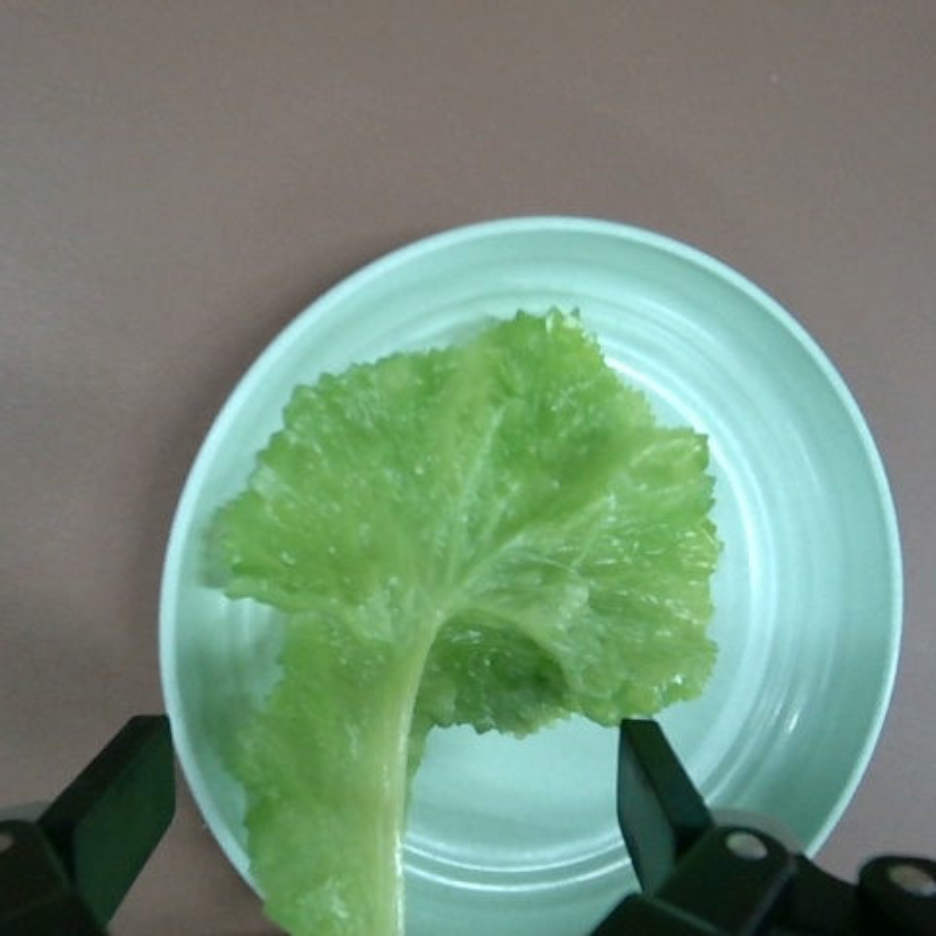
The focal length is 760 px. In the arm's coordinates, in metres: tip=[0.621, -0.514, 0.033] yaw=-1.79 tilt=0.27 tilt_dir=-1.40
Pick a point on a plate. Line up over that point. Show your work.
Plate: pixel (511, 833)
Going straight down, the gripper lands at: (395, 762)
Offset right in the image: about 0.037 m
Offset up in the image: about -0.034 m
Image right, in the arm's axes = (cos(yaw), sin(yaw)) = (cos(-1.79), sin(-1.79)) = (-0.217, -0.976)
Image up, in the arm's axes = (-sin(yaw), cos(yaw)) = (0.976, -0.217)
Move = offset right * image right + offset up * image up = 0.037 * (-0.217, -0.976) + (-0.034) * (0.976, -0.217) = (-0.041, -0.029) m
New position = tip + move = (0.621, -0.514) + (-0.041, -0.029) = (0.580, -0.543) m
Distance to move = sqrt((-0.041)^2 + (-0.029)^2) = 0.050 m
Lined up already (within 0.02 m)? 0.050 >= 0.02, so no
